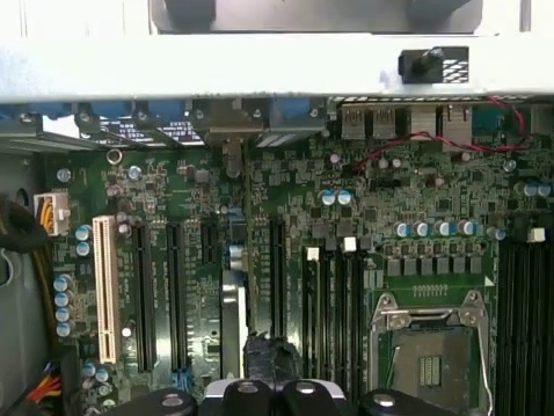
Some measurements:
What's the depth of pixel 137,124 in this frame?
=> The depth is 16.0 cm.
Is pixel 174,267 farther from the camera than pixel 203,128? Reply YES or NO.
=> YES
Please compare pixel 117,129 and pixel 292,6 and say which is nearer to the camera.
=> Pixel 117,129 is nearer.
